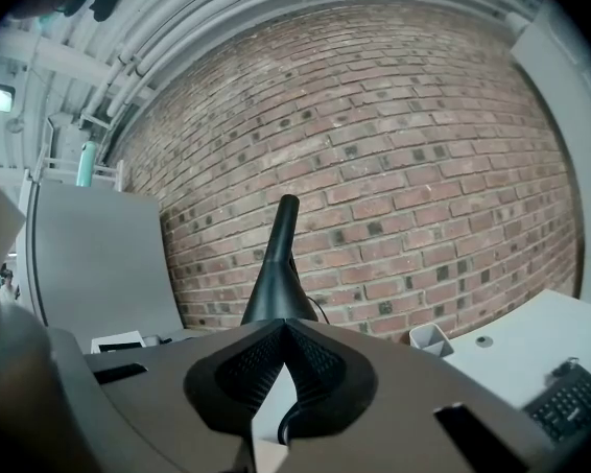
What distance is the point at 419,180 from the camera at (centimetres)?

37.3 centimetres.

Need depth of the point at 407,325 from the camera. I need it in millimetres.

384 millimetres.

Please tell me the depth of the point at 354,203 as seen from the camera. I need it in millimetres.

425 millimetres.

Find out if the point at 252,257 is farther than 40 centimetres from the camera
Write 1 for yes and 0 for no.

1

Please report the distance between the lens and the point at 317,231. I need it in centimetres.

45.2 centimetres.

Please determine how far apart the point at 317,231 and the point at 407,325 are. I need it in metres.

0.401 metres.

